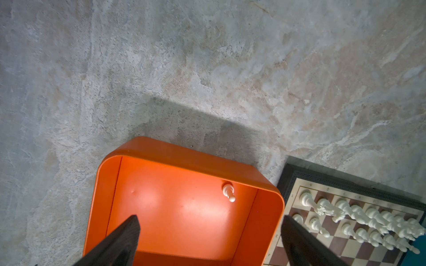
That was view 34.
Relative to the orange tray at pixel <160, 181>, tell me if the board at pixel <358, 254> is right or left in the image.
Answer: right
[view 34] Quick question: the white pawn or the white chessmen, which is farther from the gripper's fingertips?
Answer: white chessmen
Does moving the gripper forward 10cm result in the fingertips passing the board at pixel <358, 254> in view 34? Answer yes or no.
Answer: yes
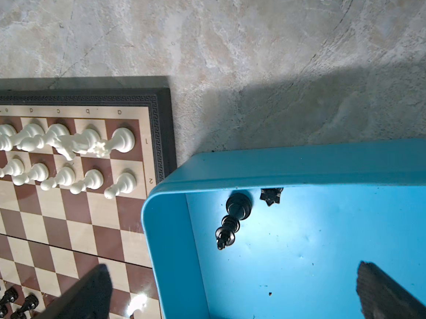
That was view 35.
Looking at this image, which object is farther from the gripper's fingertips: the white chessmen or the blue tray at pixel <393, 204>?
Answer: white chessmen
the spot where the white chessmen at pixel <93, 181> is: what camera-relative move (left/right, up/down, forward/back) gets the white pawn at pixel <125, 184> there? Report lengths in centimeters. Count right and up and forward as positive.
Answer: [-3.0, +0.1, +0.9]
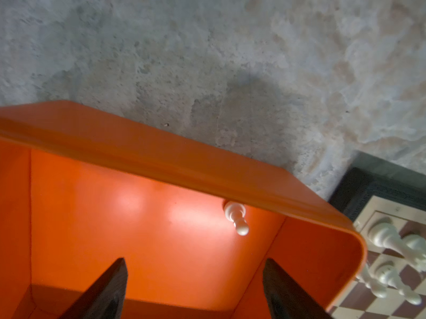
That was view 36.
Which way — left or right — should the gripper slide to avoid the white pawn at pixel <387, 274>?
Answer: left
